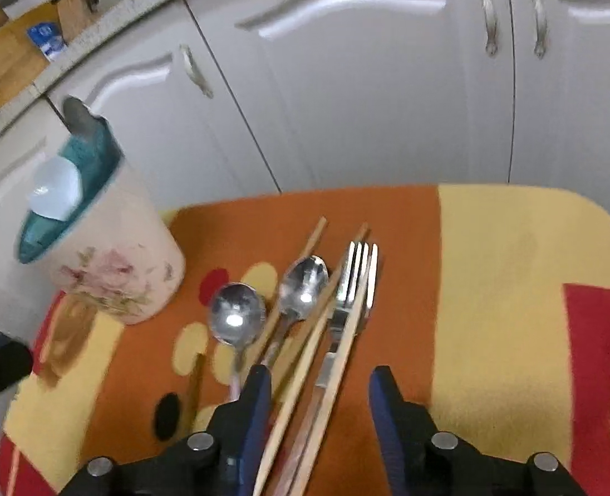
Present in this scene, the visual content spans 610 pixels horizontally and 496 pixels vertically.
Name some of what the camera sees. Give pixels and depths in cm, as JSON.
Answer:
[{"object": "worktop", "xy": [521, 283], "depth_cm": 18.4}]

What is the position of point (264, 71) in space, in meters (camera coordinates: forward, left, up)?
(0.493, 0.065, 0.282)

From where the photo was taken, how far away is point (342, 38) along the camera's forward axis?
42.1cm

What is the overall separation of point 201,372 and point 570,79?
0.581 meters

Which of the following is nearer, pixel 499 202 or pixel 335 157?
pixel 499 202

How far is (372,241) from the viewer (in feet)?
0.800

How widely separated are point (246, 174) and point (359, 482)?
2.041ft

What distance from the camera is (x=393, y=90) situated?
46.6 cm

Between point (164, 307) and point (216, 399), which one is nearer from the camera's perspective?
point (216, 399)

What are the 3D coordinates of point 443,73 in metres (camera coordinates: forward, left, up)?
(0.420, -0.194, 0.257)

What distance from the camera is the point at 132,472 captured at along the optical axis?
6.3 centimetres

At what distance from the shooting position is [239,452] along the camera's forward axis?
0.234 feet

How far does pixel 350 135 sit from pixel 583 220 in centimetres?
41.6

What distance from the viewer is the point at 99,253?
20.6cm

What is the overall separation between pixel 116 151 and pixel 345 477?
0.254m

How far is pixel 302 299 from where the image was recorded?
0.216 m

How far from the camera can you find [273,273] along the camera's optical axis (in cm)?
25.4

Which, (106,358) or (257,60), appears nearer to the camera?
(106,358)
